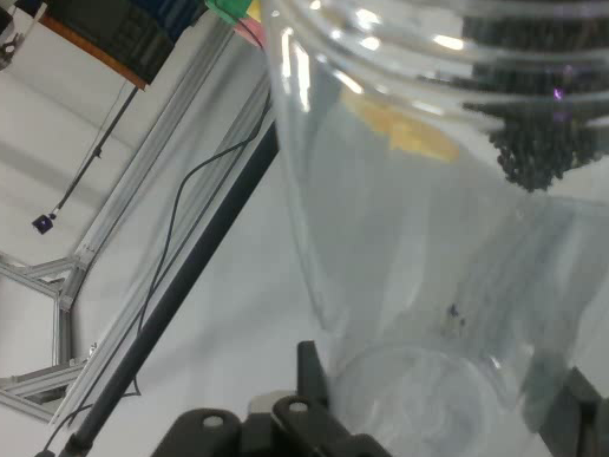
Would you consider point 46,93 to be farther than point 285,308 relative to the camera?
Yes

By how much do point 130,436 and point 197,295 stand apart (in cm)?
37.7

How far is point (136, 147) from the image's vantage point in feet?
10.433

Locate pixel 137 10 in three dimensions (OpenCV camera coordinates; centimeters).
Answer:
(-56.0, -73.4, 243.4)

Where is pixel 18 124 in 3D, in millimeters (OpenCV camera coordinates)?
(-1213, -440, 3069)

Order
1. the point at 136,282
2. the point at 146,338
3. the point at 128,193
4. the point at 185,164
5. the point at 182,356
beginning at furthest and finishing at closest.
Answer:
the point at 128,193
the point at 185,164
the point at 136,282
the point at 182,356
the point at 146,338

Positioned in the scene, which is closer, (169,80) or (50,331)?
(50,331)

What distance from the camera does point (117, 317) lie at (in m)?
2.152

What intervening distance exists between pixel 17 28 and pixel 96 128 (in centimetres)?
111.8

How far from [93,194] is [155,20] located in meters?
0.996

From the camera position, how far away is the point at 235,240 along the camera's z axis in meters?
1.833

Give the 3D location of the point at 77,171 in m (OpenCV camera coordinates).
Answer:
(-0.992, -0.247, 3.145)

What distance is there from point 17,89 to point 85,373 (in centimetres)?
150.7

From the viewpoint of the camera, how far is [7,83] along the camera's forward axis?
3.024 meters

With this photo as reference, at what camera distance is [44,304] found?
2989 millimetres

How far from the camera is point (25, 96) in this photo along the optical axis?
10.013 ft

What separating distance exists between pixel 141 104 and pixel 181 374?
69.73 inches

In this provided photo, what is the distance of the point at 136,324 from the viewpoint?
6.784 feet

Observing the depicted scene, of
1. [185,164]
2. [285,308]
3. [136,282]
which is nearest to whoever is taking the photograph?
[285,308]

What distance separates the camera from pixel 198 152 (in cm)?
254.2

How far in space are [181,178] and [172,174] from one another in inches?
5.93

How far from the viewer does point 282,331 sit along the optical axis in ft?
4.681

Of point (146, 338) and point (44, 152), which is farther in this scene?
point (44, 152)
